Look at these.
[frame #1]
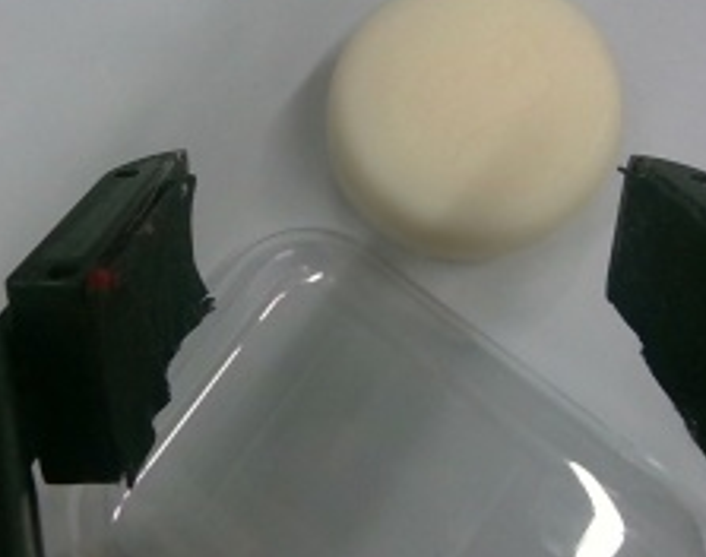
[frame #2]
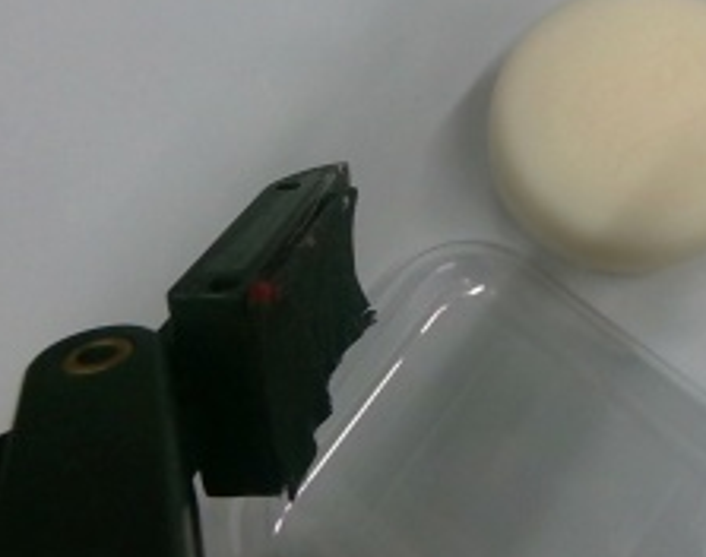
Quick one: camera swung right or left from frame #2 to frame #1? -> right
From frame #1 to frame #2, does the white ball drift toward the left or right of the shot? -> right
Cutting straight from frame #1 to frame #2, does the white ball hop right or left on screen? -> right
